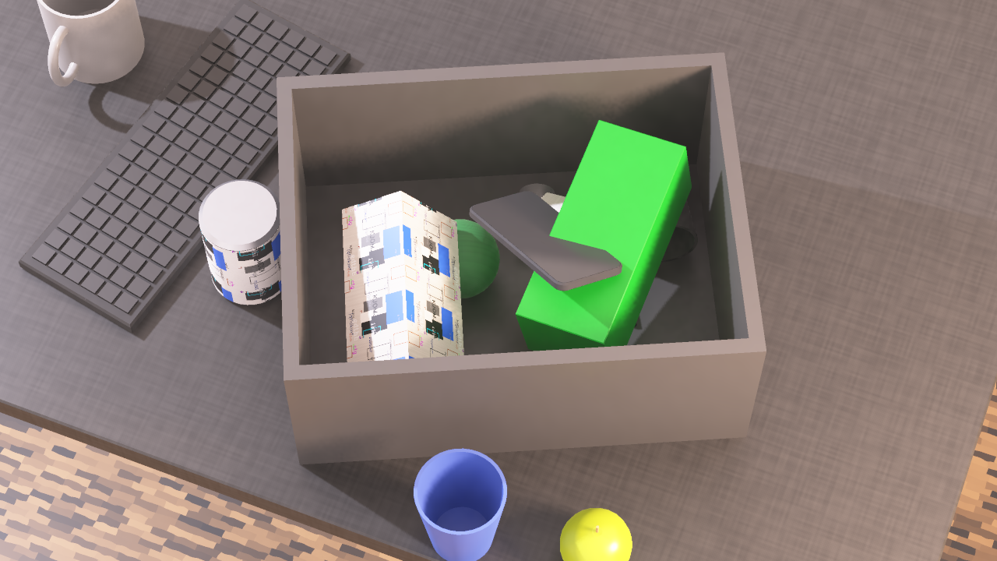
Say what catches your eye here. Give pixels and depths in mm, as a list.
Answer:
- phone (535, 245): 1909 mm

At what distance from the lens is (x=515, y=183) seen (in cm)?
211.2

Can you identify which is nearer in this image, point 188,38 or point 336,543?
point 188,38

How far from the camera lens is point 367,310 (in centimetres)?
191.1

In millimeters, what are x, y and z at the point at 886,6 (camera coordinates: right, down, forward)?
(388, -273, 2215)

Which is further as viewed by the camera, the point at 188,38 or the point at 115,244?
the point at 188,38

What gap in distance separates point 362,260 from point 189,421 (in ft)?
0.737

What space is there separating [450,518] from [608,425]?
0.529 ft

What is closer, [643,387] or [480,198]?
[643,387]

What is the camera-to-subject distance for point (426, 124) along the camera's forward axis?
202.9 centimetres

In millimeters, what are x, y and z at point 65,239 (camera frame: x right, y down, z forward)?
(-404, -38, 2066)

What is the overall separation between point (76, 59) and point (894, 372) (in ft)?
2.723

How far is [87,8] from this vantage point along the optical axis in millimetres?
2204

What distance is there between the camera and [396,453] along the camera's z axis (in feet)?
6.459

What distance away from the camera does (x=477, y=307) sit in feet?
6.720

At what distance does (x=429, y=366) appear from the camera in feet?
6.012

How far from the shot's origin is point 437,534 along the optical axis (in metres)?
1.862
